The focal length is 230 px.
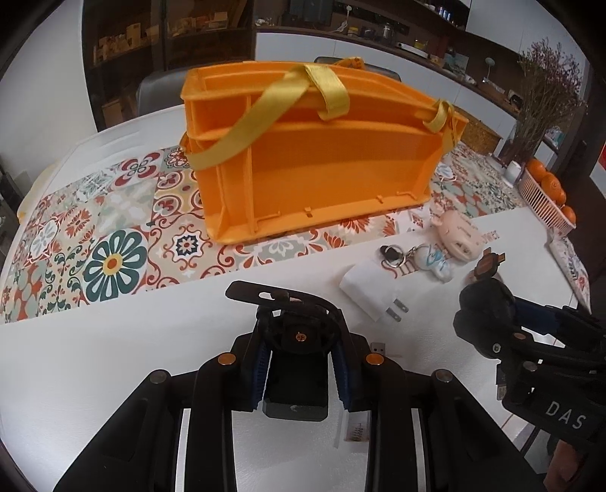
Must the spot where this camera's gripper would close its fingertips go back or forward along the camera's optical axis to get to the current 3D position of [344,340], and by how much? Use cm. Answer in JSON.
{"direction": "back", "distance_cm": 3.9}

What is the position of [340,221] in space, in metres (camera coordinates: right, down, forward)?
(0.045, -0.040, 0.255)

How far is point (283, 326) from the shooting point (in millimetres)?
93

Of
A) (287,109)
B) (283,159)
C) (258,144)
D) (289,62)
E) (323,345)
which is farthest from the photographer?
(289,62)

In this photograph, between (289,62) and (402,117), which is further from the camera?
(289,62)

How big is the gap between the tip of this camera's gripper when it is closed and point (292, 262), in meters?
0.09

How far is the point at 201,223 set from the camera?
0.23m

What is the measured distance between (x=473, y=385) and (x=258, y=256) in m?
0.25

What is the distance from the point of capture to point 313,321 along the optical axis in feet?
0.32

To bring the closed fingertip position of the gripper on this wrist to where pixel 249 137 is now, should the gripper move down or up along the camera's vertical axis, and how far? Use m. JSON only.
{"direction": "up", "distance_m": 0.110}

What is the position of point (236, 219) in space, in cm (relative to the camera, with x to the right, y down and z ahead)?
(-5.9, -3.5, 20.5)

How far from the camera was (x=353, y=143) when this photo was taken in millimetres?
181

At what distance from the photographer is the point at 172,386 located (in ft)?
0.21

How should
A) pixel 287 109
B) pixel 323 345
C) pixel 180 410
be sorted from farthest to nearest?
pixel 287 109 → pixel 323 345 → pixel 180 410

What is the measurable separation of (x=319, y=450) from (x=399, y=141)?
27.4 cm

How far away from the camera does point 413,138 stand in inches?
7.65

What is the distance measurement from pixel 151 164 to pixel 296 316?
1.193 ft

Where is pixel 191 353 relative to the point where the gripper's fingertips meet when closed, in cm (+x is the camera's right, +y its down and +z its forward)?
(-8.4, 3.9, 2.5)

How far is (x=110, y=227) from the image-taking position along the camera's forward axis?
0.714 feet

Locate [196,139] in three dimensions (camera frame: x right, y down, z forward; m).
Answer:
(-0.066, -0.075, 0.123)

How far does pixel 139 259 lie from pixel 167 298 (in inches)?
2.43

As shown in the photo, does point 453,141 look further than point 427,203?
No

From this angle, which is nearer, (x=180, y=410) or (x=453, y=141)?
(x=180, y=410)

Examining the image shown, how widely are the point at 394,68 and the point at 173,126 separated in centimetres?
128.8

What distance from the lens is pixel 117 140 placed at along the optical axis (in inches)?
14.35

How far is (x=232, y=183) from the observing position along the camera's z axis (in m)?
0.17

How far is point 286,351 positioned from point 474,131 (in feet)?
2.79
